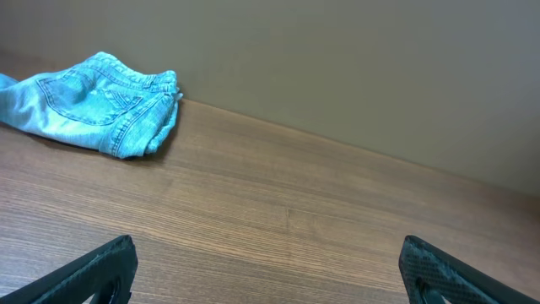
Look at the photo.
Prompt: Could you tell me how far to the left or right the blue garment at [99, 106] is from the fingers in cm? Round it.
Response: 26 to the left

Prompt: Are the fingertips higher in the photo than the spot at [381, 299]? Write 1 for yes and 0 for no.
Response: 1

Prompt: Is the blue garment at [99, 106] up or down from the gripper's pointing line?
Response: down

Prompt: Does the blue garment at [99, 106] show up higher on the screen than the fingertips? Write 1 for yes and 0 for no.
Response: 1

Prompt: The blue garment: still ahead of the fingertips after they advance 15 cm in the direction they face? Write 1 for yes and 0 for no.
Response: 1

